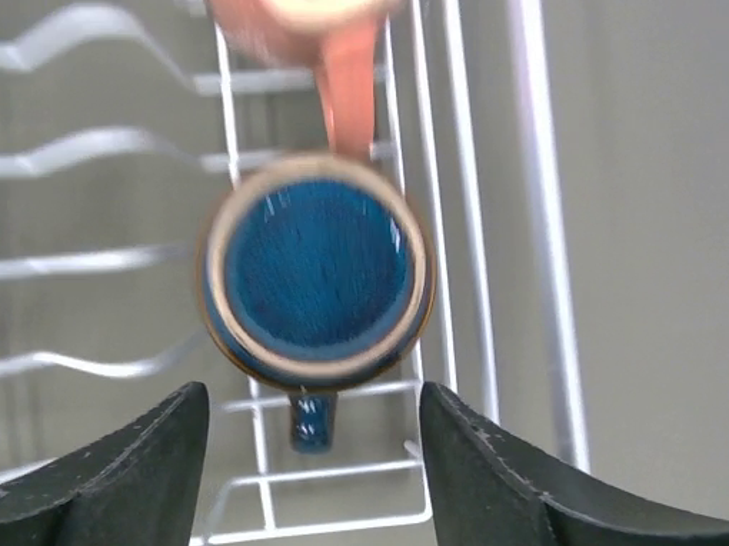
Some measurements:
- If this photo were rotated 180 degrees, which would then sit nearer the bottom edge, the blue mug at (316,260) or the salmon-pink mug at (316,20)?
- the salmon-pink mug
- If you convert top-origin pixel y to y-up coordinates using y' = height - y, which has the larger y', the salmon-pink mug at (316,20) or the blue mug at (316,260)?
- the salmon-pink mug
